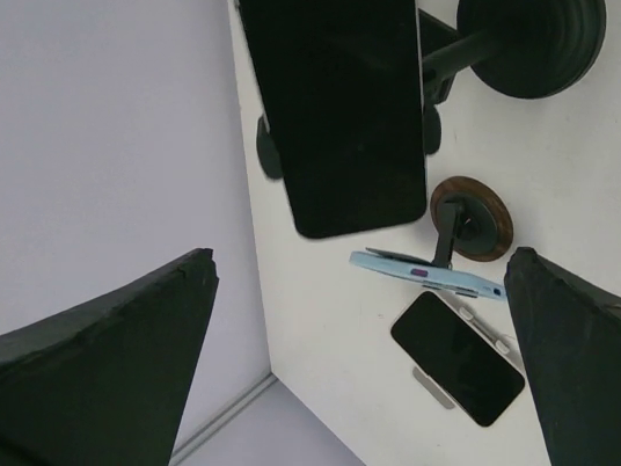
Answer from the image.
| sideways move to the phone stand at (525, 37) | right 11.5 cm |
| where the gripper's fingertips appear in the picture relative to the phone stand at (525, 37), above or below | below |
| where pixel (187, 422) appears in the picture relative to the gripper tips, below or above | below |
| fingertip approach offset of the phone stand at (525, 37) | 23.4 cm |
